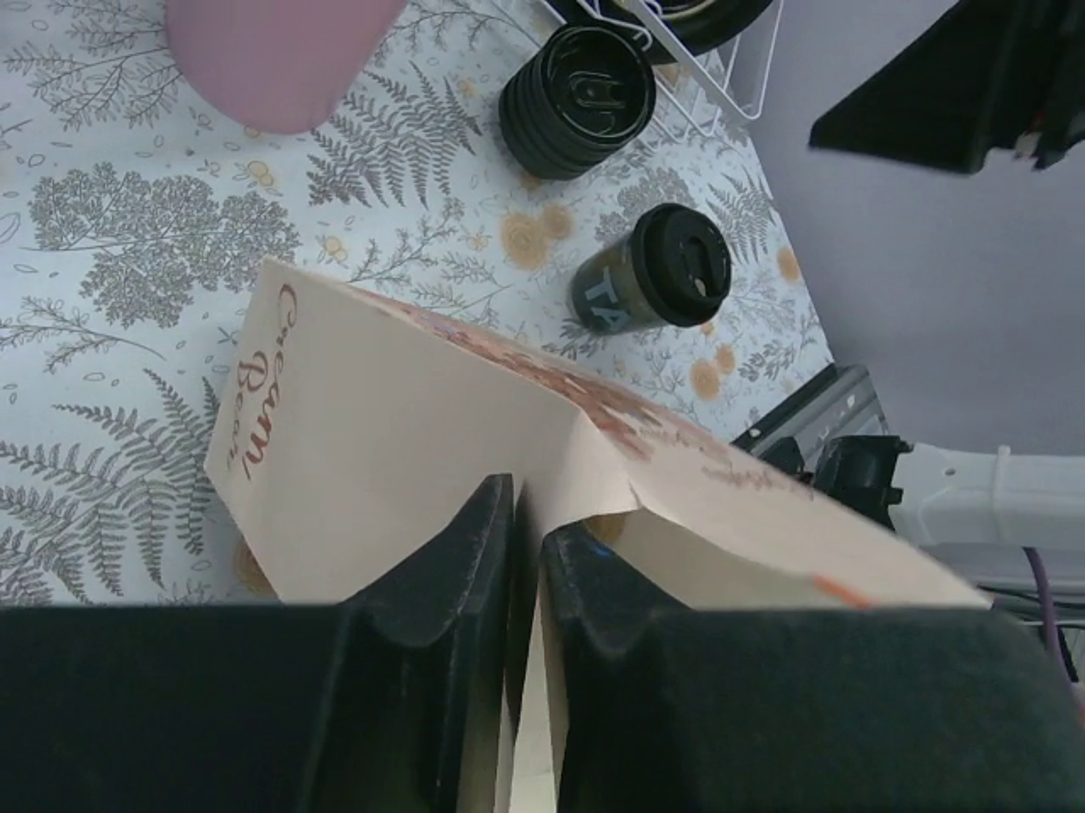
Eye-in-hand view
(1) Would you mind estimating how wide the lidless black cup at pixel (578, 102) is? Give it in meters. Answer in a sentence.
Solution: I'd put it at 0.115 m.
(2) How far is the lidless black cup at pixel (578, 102) from where the picture was taken? Give it in meters. Tell me briefly.
Solution: Roughly 0.471 m.
